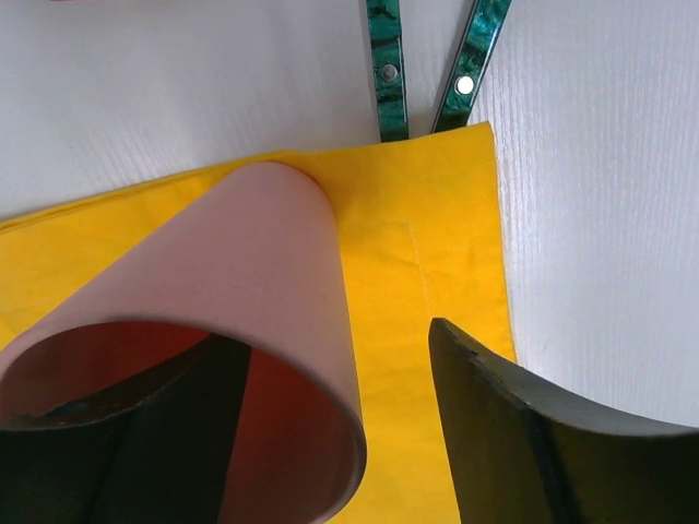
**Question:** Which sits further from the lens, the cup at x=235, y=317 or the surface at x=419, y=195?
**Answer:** The farther one is the surface at x=419, y=195.

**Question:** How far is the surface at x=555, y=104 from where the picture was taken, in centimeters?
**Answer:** Depth: 18.1 cm.

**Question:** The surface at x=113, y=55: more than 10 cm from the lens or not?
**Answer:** yes

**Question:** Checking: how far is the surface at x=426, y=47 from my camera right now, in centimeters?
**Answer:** Roughly 17.2 cm from the viewpoint.

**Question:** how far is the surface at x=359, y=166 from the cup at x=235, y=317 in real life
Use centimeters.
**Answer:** Looks like 12.7 cm.

